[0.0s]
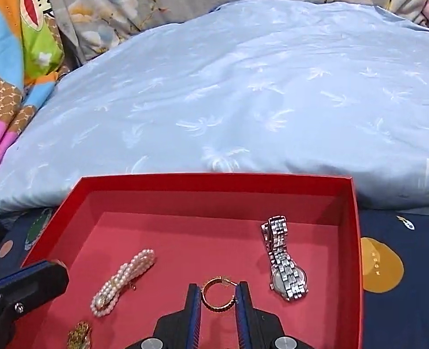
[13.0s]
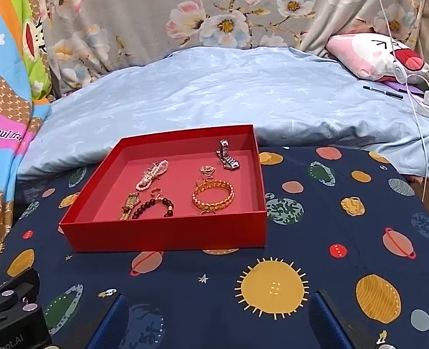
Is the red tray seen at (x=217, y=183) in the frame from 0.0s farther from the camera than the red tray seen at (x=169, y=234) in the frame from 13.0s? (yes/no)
No

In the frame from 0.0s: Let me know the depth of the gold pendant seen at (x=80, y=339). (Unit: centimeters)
15.6 cm

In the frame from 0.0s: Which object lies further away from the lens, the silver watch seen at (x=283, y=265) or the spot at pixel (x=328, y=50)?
The spot at pixel (x=328, y=50)

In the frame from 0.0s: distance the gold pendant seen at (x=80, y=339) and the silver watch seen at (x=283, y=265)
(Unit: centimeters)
15.9 cm

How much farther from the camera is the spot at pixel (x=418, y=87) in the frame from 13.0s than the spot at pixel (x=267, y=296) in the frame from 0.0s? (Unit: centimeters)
69.5 cm

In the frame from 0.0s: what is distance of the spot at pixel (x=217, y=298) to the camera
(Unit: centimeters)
17.3 cm

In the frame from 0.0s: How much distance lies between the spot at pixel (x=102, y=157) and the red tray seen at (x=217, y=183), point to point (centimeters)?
15.7 cm

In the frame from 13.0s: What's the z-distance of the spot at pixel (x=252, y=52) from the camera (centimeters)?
111.6 cm

